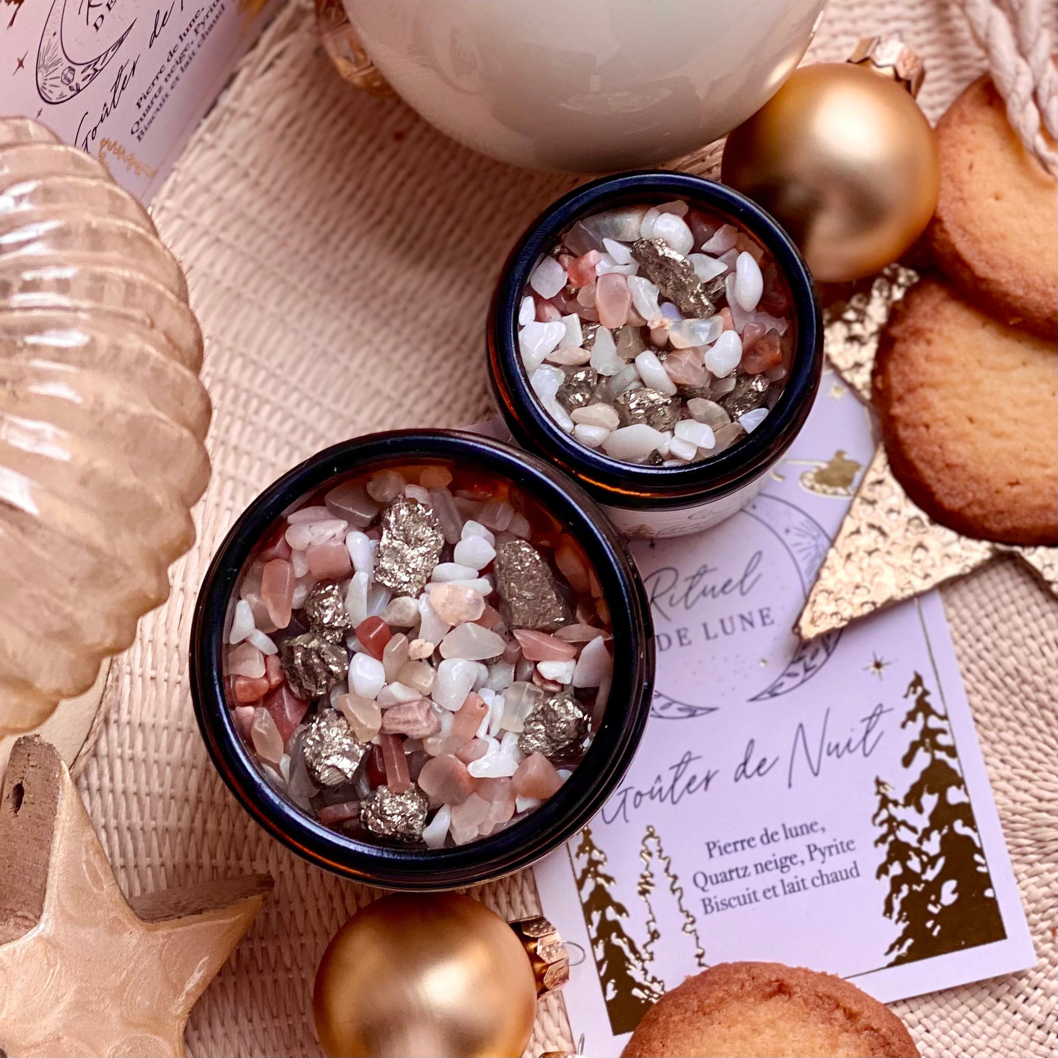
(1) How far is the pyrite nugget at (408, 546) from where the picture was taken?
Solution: Estimated at 30.0 cm.
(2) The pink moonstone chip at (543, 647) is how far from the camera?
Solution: 29.7 cm from the camera.
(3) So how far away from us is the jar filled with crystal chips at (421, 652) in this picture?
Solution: 29.6 cm or so.
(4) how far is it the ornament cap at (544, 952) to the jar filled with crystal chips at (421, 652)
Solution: Roughly 6.3 cm.
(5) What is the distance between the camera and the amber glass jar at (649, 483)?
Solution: 30.4 cm, roughly.
